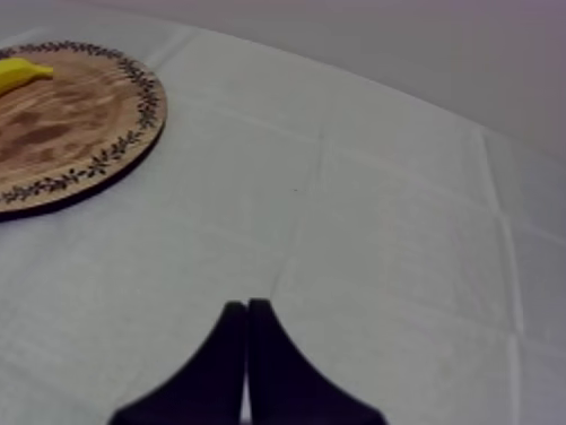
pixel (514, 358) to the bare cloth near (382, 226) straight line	173 mm
